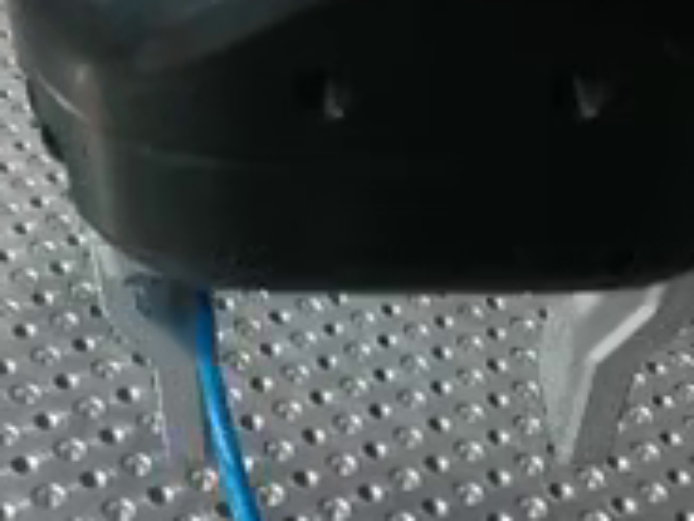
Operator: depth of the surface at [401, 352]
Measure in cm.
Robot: 40.7
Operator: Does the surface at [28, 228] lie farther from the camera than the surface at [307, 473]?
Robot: yes
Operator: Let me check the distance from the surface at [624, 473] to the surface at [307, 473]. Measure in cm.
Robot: 10.7
